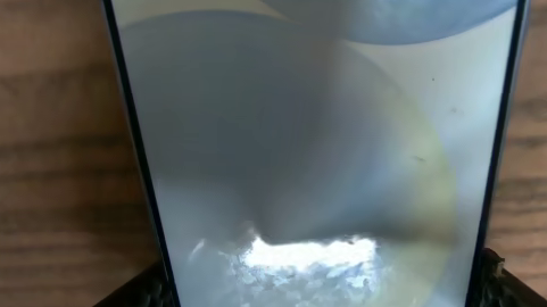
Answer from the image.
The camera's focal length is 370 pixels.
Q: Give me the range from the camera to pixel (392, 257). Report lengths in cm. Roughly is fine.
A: 8 centimetres.
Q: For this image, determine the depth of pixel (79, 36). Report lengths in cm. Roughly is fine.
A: 8 centimetres.
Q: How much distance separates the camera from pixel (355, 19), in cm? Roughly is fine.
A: 7 centimetres.
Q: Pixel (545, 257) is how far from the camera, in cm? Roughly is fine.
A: 9 centimetres.
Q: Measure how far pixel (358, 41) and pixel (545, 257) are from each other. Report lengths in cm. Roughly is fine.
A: 8 centimetres.
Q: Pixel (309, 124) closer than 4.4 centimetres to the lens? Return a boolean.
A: False
